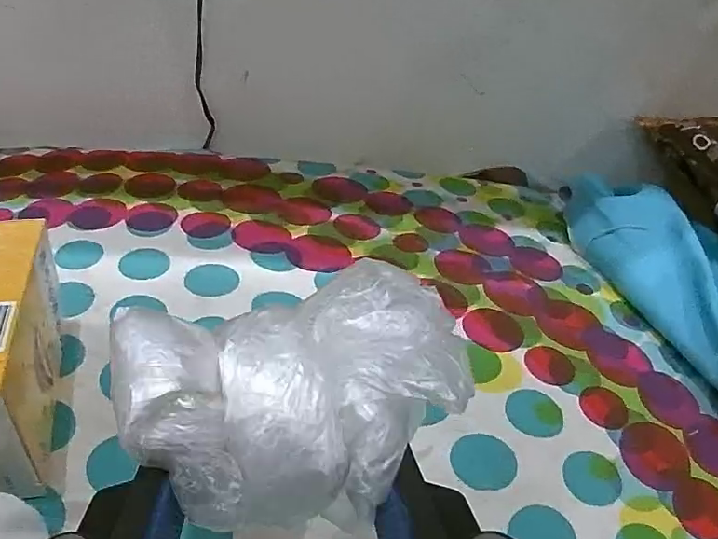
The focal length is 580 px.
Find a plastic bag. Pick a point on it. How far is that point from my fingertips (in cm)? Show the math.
Where the fingertips would meet: pixel (283, 451), depth: about 12.9 cm
Plastic bag: pixel (282, 415), depth: about 9.3 cm
Forward = object depth - fingertip depth = 9.3 - 12.9 = -3.6 cm
Right of the fingertips: about 0.0 cm
Down from the fingertips: about -1.6 cm
Distance = sqrt(forward^2 + right^2 + down^2) = sqrt((-3.6)^2 + 0.0^2 + (-1.6)^2) = 3.9 cm
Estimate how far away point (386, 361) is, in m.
0.102
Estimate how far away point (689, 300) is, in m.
0.225
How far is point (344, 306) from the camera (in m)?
0.109
